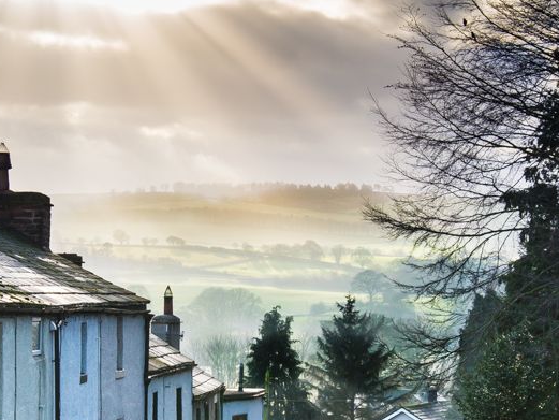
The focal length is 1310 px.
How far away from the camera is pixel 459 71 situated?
24.9 metres

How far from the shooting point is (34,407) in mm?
22101

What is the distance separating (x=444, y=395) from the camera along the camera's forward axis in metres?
30.7

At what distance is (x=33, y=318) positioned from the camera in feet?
72.5

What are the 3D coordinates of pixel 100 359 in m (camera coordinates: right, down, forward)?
(-3.73, 3.10, 27.08)

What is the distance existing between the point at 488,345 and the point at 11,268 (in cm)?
937

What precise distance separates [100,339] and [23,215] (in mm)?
7062

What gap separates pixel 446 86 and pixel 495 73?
3.02ft

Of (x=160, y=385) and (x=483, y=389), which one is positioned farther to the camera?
(x=483, y=389)

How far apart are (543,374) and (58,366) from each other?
2022cm

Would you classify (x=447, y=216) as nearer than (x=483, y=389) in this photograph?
Yes

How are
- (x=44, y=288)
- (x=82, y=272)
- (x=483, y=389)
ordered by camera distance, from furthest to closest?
(x=483, y=389) → (x=82, y=272) → (x=44, y=288)

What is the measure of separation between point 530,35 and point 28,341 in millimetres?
10978

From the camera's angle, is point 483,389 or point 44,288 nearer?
point 44,288

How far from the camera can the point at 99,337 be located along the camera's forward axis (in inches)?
1065

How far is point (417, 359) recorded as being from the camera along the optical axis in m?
26.2

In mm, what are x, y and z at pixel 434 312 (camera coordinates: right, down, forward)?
(3355, 2219, 28473)

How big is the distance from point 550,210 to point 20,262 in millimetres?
10745

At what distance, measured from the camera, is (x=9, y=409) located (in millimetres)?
20482

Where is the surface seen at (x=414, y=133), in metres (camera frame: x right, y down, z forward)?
(2.56, -1.44, 25.06)

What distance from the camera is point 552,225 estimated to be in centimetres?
2457

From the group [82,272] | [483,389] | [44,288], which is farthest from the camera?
[483,389]

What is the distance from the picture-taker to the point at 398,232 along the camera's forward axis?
25.5 meters
